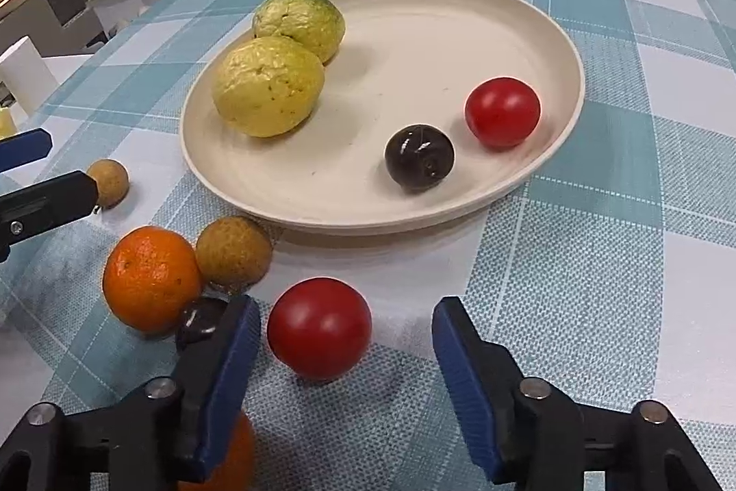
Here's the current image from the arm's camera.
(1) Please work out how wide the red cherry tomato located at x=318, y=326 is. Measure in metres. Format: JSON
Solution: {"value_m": 0.031}
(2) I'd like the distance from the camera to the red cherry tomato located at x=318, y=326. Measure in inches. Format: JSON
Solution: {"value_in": 4.7}
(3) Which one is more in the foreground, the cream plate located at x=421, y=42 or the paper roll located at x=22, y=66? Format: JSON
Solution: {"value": "cream plate"}
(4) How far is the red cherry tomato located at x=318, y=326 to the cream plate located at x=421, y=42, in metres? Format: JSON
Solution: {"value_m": 0.191}
